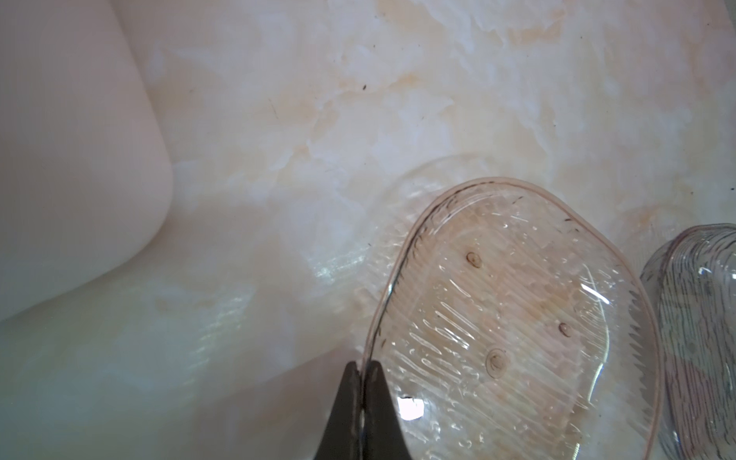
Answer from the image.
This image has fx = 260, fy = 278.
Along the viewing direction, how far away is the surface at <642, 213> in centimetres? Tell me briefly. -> Estimated at 17.6 cm.
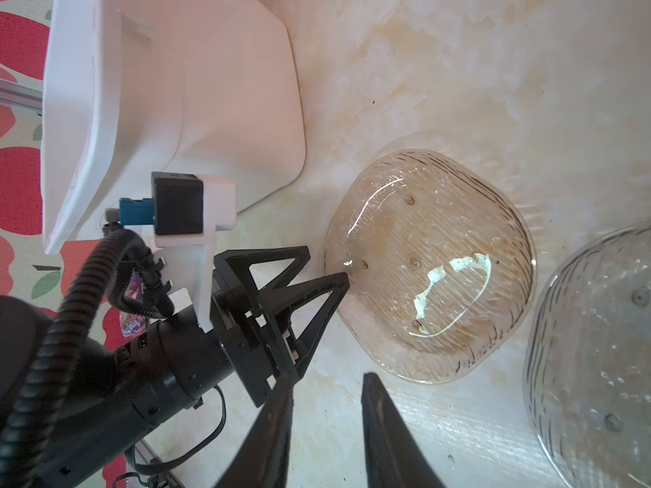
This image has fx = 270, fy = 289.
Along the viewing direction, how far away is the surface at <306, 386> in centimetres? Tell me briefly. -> Estimated at 29.4 cm.
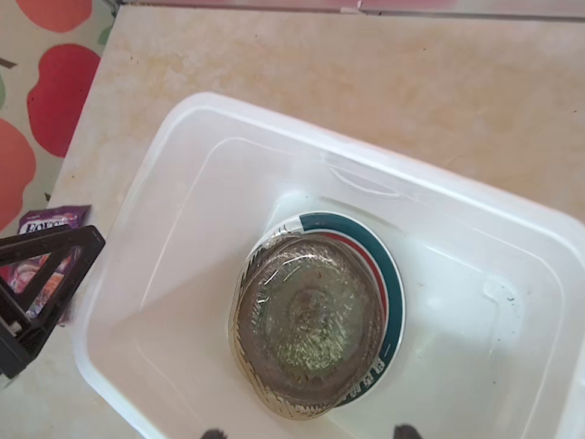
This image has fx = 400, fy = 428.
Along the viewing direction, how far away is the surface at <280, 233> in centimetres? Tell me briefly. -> Estimated at 42.4 cm.
